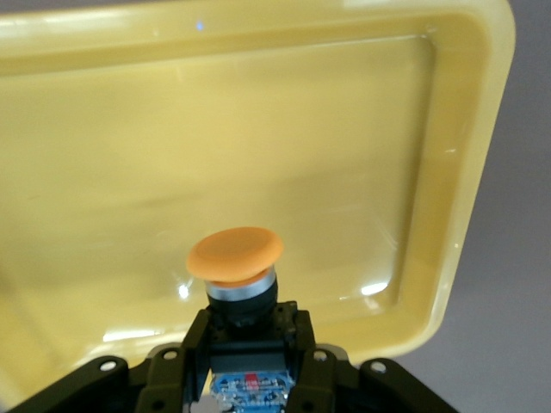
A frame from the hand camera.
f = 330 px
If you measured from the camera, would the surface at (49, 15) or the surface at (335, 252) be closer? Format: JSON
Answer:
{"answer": "surface at (49, 15)"}
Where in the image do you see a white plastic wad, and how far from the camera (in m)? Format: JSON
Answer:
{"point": null, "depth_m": null}
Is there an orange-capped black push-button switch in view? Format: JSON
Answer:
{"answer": true}
